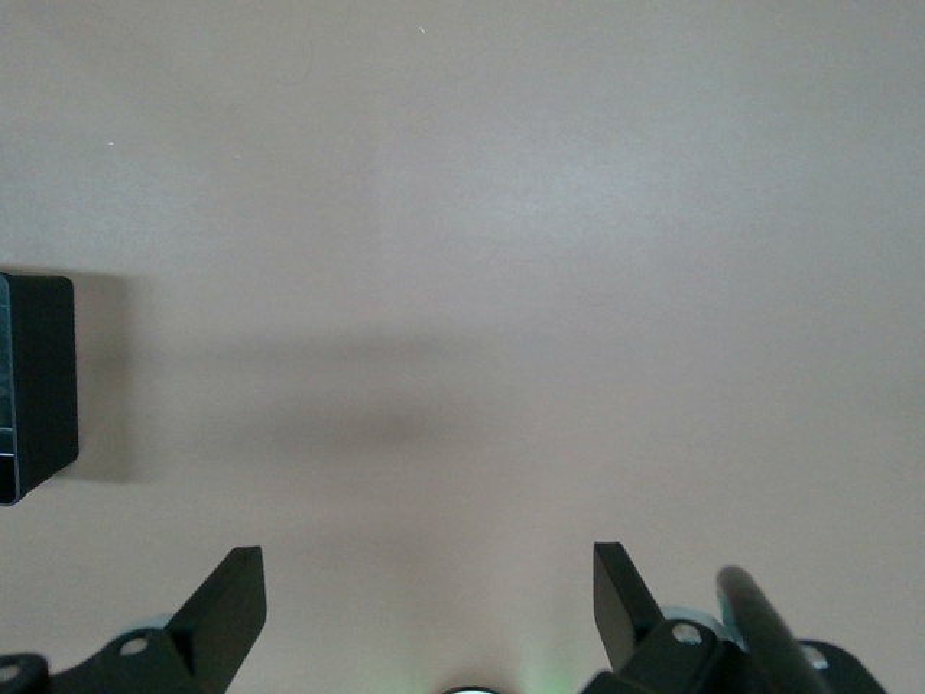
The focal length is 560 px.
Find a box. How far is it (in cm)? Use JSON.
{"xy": [32, 383], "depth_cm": 57.3}
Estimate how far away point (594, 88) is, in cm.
58.9
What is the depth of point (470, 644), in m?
0.707
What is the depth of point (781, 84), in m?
0.584
